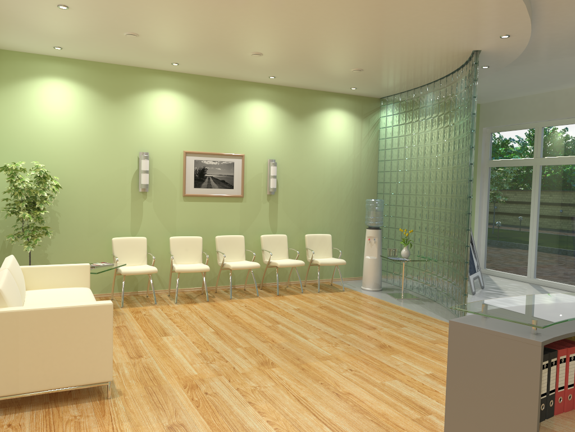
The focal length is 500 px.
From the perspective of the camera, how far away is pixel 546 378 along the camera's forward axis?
6.73 feet

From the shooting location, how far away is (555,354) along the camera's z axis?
208cm

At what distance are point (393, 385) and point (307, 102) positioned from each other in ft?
18.0

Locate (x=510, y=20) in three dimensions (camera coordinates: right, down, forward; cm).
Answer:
(219, -192, 490)

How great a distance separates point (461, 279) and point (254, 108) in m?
4.15

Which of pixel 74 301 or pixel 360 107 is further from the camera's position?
pixel 360 107

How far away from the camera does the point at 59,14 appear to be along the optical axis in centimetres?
510

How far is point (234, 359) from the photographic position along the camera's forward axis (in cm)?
477

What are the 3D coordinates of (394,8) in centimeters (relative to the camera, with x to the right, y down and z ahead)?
(100, -194, 465)

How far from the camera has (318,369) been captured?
4558 mm

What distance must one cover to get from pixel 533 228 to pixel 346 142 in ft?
12.7

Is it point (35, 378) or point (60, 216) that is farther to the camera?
point (60, 216)

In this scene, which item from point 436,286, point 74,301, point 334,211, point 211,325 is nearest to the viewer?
point 74,301

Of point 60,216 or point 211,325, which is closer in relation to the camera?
point 211,325

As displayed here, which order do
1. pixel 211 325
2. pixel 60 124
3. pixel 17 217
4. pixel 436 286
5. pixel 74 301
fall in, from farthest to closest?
pixel 436 286 → pixel 60 124 → pixel 17 217 → pixel 211 325 → pixel 74 301

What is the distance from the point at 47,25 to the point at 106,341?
3.70 metres

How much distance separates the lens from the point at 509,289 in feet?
28.5

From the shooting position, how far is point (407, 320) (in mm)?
6396

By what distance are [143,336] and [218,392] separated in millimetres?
1750

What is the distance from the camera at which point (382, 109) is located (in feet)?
29.9

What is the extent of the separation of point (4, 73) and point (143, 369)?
4.54 m

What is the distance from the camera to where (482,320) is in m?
2.21

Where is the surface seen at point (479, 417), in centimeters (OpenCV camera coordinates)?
(81, 85, 211)
